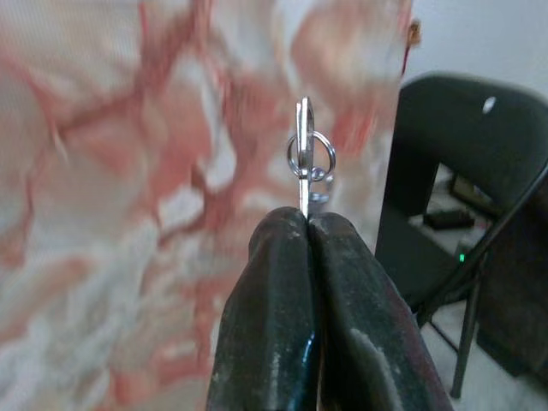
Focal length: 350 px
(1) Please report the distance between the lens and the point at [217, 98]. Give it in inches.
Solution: 7.4 inches
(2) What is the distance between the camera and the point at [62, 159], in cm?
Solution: 16.0 centimetres
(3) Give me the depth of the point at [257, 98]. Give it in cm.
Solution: 19.9 centimetres
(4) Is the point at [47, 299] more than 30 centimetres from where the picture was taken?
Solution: no
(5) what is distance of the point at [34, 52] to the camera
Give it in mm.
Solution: 141 millimetres
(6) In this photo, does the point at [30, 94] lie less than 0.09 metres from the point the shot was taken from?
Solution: no
